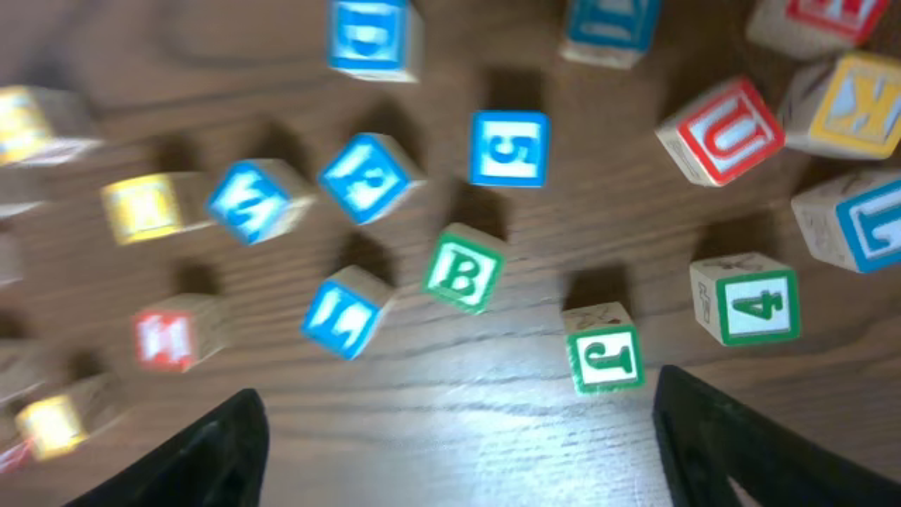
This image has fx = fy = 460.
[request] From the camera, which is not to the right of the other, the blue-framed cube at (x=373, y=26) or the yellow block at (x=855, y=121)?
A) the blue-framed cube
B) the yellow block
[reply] A
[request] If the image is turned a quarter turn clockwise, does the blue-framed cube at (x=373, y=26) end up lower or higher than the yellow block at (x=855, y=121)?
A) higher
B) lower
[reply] A
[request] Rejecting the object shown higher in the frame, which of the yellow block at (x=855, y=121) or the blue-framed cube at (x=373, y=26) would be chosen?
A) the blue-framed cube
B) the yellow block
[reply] B
